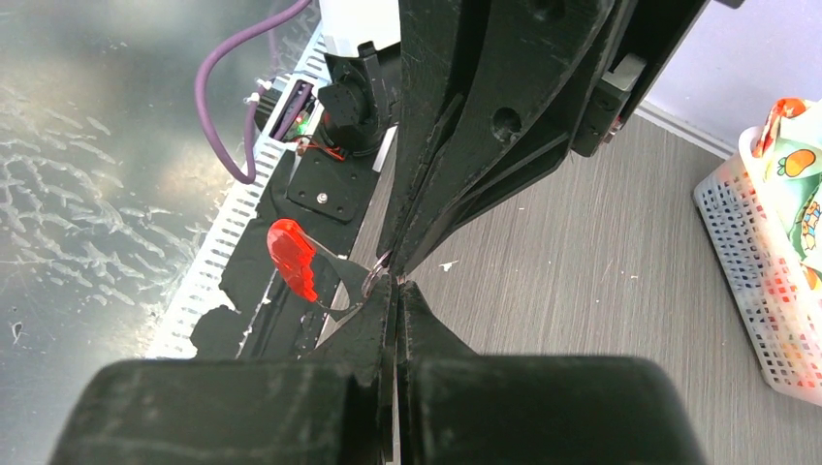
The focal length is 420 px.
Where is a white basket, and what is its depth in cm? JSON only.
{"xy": [777, 300], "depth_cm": 47.7}
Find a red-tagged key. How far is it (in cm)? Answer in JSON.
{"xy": [292, 252], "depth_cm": 20.7}
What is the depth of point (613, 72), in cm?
11.5
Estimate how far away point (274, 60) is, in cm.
45.3
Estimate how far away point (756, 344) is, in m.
0.518
